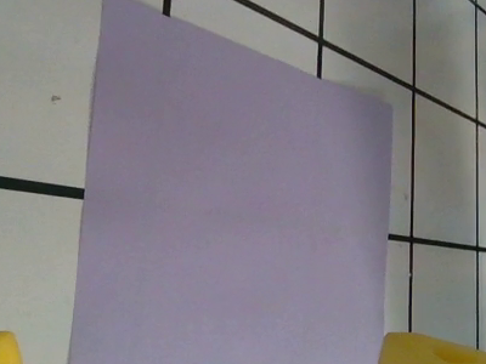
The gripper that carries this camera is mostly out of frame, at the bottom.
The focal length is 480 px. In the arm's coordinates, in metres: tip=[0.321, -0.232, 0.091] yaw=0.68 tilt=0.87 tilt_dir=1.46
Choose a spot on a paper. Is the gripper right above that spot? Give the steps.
Paper: at (226, 329)
Going straight down, the gripper lands at: (35, 304)
Gap right in the image ~ 0.084 m
Gap up in the image ~ -0.017 m
Image right, in the arm's axes = (cos(yaw), sin(yaw)) = (cos(0.68), sin(0.68)) = (0.778, 0.629)
Image up, in the arm's axes = (-sin(yaw), cos(yaw)) = (-0.629, 0.778)
Move = gap right * image right + gap up * image up = 0.084 * (0.778, 0.629) + (-0.017) * (-0.629, 0.778) = (0.076, 0.040) m
Goal = tip + move = (0.321, -0.232) + (0.076, 0.040) = (0.397, -0.192) m
Distance to move = sqrt(0.076**2 + 0.040**2) = 0.086 m
Lined up (within 0.02 m)? 0.086 >= 0.02, so no
